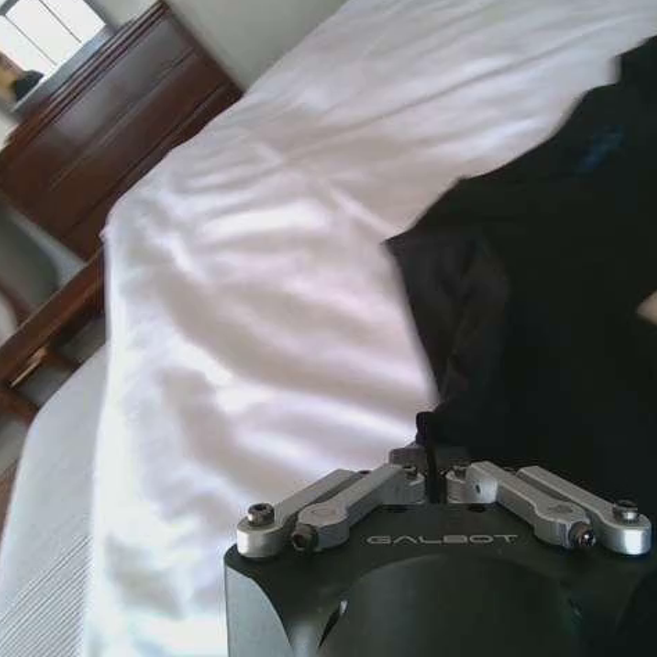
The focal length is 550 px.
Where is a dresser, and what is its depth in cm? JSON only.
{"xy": [151, 88], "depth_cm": 246.6}
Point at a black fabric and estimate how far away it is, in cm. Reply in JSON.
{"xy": [530, 268], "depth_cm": 32.2}
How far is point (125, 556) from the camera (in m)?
0.415
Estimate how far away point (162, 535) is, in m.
0.394
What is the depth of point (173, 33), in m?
2.415
